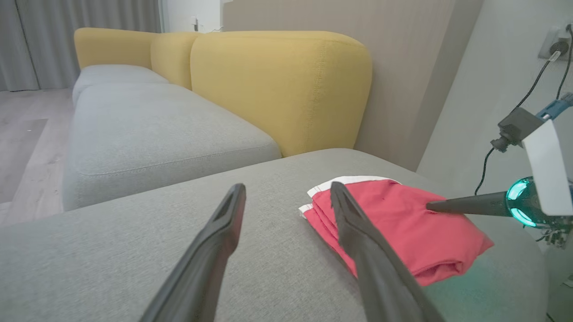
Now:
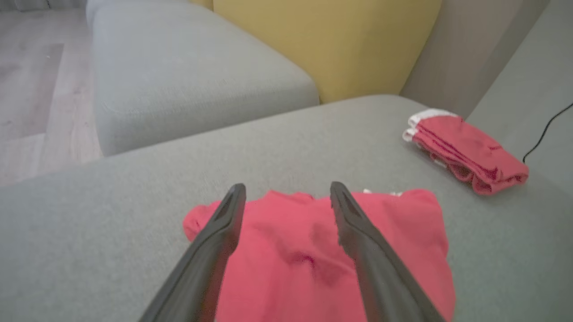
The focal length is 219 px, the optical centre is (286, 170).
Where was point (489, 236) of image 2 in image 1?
hidden
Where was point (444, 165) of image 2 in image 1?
hidden
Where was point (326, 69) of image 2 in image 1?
[284, 130]
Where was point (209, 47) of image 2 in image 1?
[180, 117]
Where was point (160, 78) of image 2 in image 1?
[130, 143]
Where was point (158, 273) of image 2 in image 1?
[86, 308]
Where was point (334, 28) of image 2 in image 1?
[287, 98]
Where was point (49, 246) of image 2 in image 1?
out of view
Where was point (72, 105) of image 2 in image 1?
[45, 174]
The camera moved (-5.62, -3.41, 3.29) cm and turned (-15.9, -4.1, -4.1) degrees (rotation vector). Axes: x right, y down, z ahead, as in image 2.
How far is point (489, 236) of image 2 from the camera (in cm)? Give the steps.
Same point in image 1: hidden, so can't triangulate
Estimated depth ≈ 26.2 cm
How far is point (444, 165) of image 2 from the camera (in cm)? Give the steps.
Same point in image 1: hidden, so can't triangulate
Estimated depth ≈ 33.8 cm
